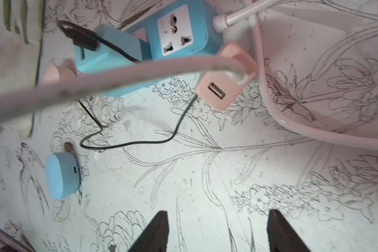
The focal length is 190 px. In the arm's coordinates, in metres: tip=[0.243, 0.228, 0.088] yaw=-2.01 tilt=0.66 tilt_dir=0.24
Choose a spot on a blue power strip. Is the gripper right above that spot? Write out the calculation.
Blue power strip: at (183, 31)
Going straight down, the gripper lands at: (258, 179)
Gap right in the image ≈ -0.056 m
Gap up in the image ≈ 0.119 m
Image right, in the arm's axes = (cos(yaw), sin(yaw)) = (cos(-2.01), sin(-2.01)) = (-0.425, -0.905)
Image up, in the arm's axes = (-sin(yaw), cos(yaw)) = (0.905, -0.425)
Move = gap right × image right + gap up × image up = -0.056 × (-0.425, -0.905) + 0.119 × (0.905, -0.425) = (0.131, 0.000) m
Goal = tip + move = (0.243, 0.228) + (0.131, 0.000) = (0.374, 0.228) m
Length of the move = √(0.131² + 0.000²) = 0.131 m
Lined up (within 0.02 m)? 0.131 ≥ 0.02, so no
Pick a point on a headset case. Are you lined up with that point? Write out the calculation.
Headset case: at (61, 176)
Going straight down, the gripper lands at: (258, 179)
Gap right in the image ≈ -0.255 m
Gap up in the image ≈ -0.022 m
Image right, in the arm's axes = (cos(yaw), sin(yaw)) = (cos(-2.01), sin(-2.01)) = (-0.425, -0.905)
Image up, in the arm's axes = (-sin(yaw), cos(yaw)) = (0.905, -0.425)
Move = gap right × image right + gap up × image up = -0.255 × (-0.425, -0.905) + (-0.022) × (0.905, -0.425) = (0.088, 0.240) m
Goal = tip + move = (0.243, 0.228) + (0.088, 0.240) = (0.331, 0.468) m
Length of the move = √(0.088² + 0.240²) = 0.256 m
Lined up (within 0.02 m)? 0.256 ≥ 0.02, so no
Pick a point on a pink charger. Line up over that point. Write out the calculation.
Pink charger: at (219, 89)
Going straight down, the gripper lands at: (258, 179)
Gap right in the image ≈ -0.015 m
Gap up in the image ≈ 0.068 m
Image right, in the arm's axes = (cos(yaw), sin(yaw)) = (cos(-2.01), sin(-2.01)) = (-0.425, -0.905)
Image up, in the arm's axes = (-sin(yaw), cos(yaw)) = (0.905, -0.425)
Move = gap right × image right + gap up × image up = -0.015 × (-0.425, -0.905) + 0.068 × (0.905, -0.425) = (0.068, -0.015) m
Goal = tip + move = (0.243, 0.228) + (0.068, -0.015) = (0.311, 0.213) m
Length of the move = √(0.068² + (-0.015)²) = 0.070 m
Already lined up (within 0.02 m)? 0.070 ≥ 0.02, so no
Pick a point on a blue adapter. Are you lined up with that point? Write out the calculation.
Blue adapter: at (124, 43)
Going straight down, the gripper lands at: (258, 179)
Gap right in the image ≈ -0.092 m
Gap up in the image ≈ 0.105 m
Image right, in the arm's axes = (cos(yaw), sin(yaw)) = (cos(-2.01), sin(-2.01)) = (-0.425, -0.905)
Image up, in the arm's axes = (-sin(yaw), cos(yaw)) = (0.905, -0.425)
Move = gap right × image right + gap up × image up = -0.092 × (-0.425, -0.905) + 0.105 × (0.905, -0.425) = (0.134, 0.039) m
Goal = tip + move = (0.243, 0.228) + (0.134, 0.039) = (0.377, 0.267) m
Length of the move = √(0.134² + 0.039²) = 0.140 m
Lined up (within 0.02 m)? 0.140 ≥ 0.02, so no
